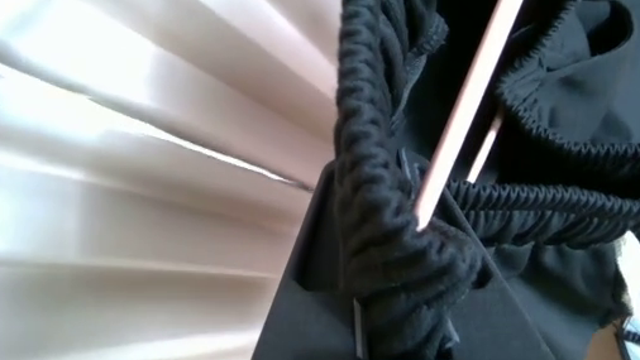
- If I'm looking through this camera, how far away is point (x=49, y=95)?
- That's 506 millimetres.
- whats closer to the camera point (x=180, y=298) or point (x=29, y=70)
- Point (x=29, y=70), it seems.
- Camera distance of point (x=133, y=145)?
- 613 millimetres or so.
